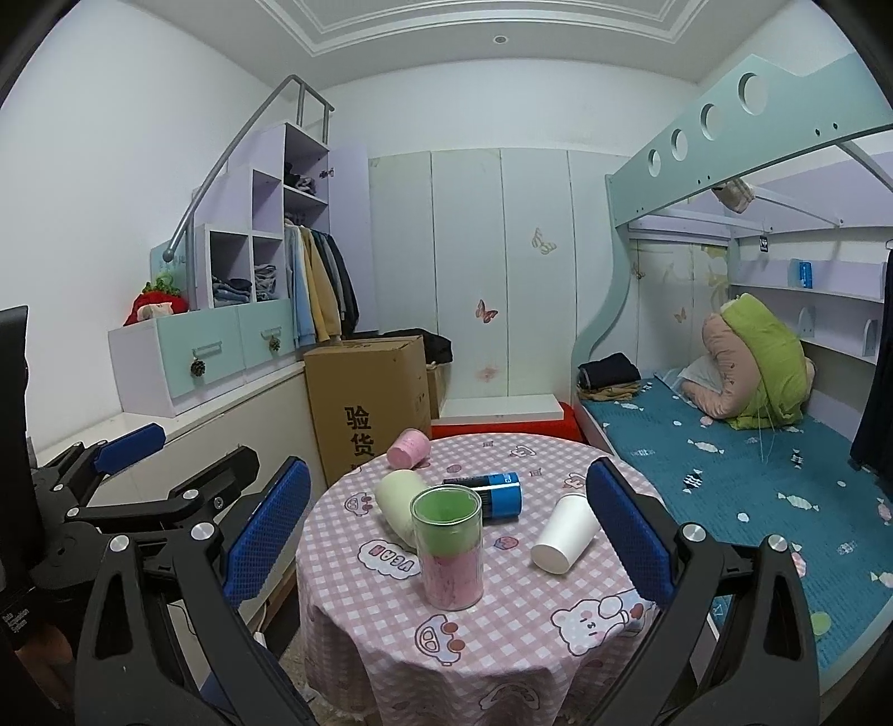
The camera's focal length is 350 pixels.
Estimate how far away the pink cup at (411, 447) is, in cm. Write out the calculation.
True span ≈ 8.9 cm
Endpoints: (389, 466), (425, 436)
Span in the image = sqrt((425 - 389)^2 + (466 - 436)^2) = 47 px
Depth = focal length * true span / span in the image = 350 * 8.9 / 47 = 66.3 cm
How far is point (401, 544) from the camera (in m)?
0.423
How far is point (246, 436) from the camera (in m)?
0.960
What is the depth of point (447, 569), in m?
0.289
